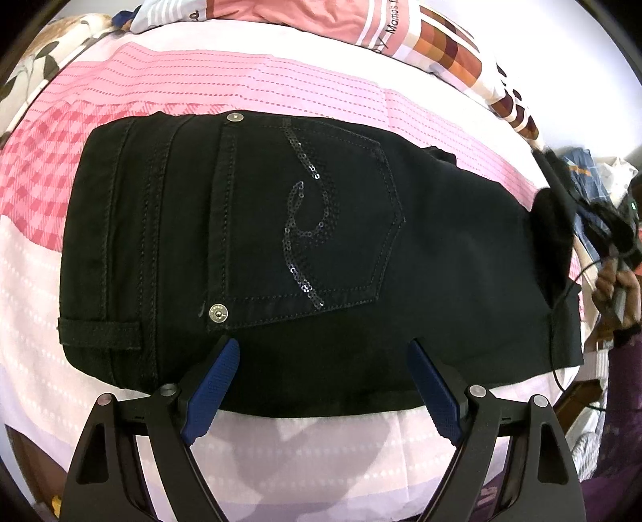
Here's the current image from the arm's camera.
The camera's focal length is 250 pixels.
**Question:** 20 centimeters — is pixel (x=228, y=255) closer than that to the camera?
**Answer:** yep

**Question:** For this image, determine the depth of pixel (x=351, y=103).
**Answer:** about 22.6 centimeters

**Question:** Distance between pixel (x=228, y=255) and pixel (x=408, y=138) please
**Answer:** about 23.3 centimeters

